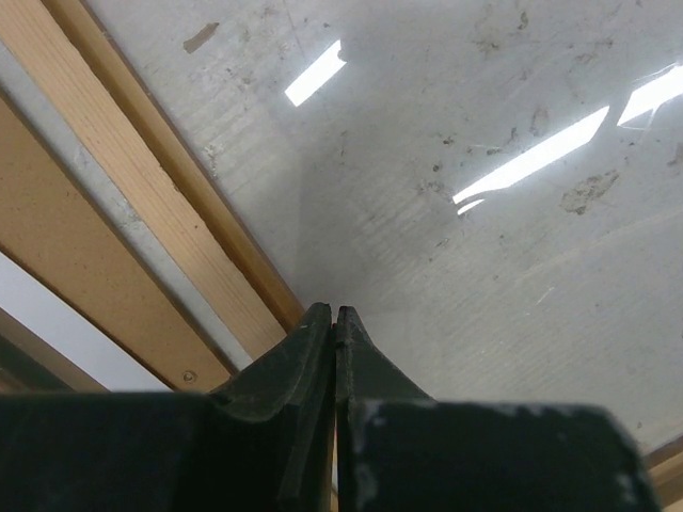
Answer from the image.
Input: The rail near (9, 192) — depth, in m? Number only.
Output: 0.145
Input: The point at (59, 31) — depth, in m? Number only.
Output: 0.124
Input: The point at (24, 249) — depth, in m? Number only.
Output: 0.150
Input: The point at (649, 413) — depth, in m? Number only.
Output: 0.196
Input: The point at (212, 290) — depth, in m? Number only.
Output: 0.147
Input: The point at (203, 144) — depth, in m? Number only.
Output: 0.149
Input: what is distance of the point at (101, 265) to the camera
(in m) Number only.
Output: 0.154
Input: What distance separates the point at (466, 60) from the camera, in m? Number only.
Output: 0.148
